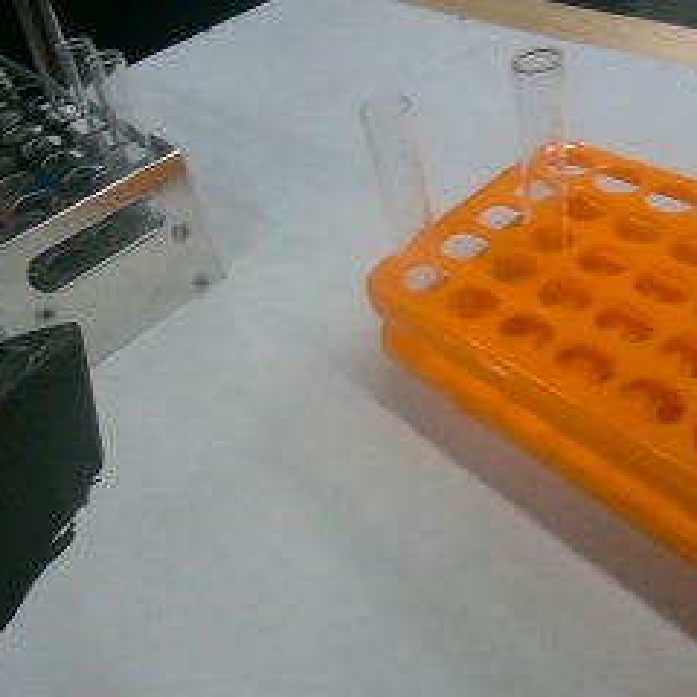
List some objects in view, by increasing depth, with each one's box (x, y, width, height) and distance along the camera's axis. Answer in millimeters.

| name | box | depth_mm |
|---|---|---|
| clear glass test tube | [360, 93, 73, 171] | 184 |
| clear glass test tube | [511, 46, 58, 204] | 187 |
| clear glass test tube | [84, 49, 67, 114] | 256 |
| clear glass test tube | [55, 35, 41, 78] | 259 |

